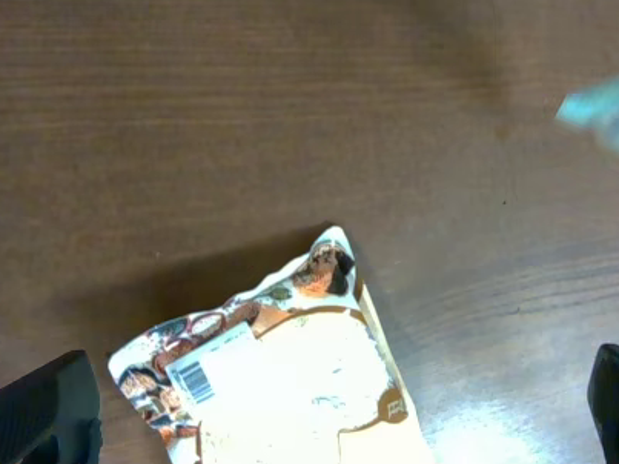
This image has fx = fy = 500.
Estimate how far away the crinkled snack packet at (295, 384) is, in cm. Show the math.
True size: about 14.4 cm
Edge pixels: (163, 437), (388, 347)
Size in pixels = sqrt((388 - 163)^2 + (437 - 347)^2) = 242 px
Depth = focal length * true size / size in pixels = 500 * 14.4 / 242 = 29.8 cm
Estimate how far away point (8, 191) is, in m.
0.26
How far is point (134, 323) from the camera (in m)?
0.29
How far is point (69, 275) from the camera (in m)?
0.28
